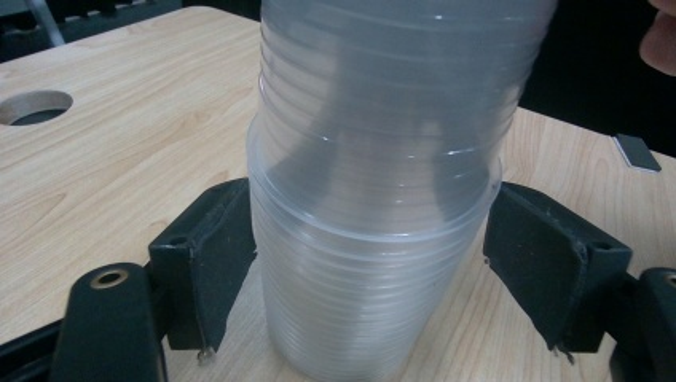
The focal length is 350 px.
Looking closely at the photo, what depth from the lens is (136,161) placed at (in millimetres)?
226

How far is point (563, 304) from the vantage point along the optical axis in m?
0.074

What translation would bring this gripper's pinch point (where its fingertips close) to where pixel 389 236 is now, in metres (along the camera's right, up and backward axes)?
(0.002, -0.003, 0.034)

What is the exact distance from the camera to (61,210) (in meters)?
0.192

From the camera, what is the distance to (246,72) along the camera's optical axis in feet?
1.067

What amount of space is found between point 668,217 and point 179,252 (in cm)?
30.3

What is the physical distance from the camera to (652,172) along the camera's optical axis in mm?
266

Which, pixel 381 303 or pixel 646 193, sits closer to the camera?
pixel 381 303

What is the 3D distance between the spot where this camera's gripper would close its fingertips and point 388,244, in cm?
3.5

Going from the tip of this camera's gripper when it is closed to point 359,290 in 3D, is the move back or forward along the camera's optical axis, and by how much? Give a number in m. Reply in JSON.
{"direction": "back", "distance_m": 0.023}

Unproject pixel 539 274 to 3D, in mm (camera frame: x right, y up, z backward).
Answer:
(47, -20, -81)

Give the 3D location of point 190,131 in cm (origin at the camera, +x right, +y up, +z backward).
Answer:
(-10.9, 4.4, -25.4)

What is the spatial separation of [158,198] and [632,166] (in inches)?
13.55

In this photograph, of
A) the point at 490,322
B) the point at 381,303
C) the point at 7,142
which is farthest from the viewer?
the point at 7,142

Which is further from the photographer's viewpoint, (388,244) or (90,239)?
(90,239)

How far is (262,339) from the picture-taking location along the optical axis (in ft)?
0.497

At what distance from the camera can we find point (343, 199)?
0.076m

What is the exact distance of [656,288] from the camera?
0.199ft

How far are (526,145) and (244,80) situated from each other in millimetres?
248

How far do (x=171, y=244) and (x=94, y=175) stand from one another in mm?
189

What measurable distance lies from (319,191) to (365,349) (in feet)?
0.213

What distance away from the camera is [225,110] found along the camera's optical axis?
277 mm

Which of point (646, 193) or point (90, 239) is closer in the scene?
point (90, 239)

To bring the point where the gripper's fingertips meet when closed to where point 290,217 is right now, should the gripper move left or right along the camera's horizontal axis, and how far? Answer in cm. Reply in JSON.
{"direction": "left", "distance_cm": 2.1}

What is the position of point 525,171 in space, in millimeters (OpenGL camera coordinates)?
(138, 15, -254)

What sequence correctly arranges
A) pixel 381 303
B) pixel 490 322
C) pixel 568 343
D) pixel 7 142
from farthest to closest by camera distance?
pixel 7 142 > pixel 490 322 > pixel 381 303 > pixel 568 343

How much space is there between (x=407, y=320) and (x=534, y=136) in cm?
24.9
